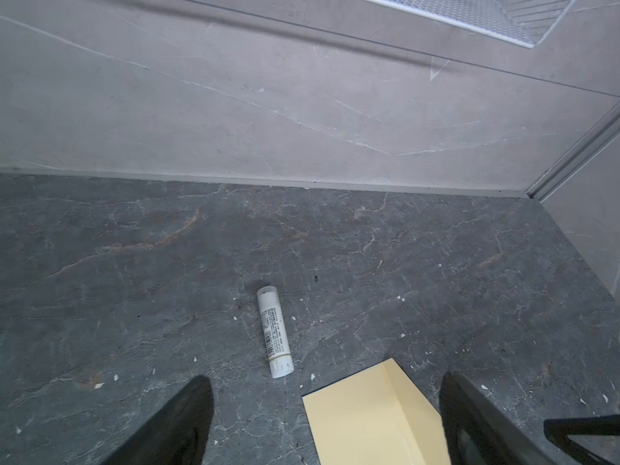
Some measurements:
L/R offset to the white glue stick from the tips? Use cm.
5.8 to the left
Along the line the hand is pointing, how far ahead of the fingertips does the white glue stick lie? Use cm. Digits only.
17.7
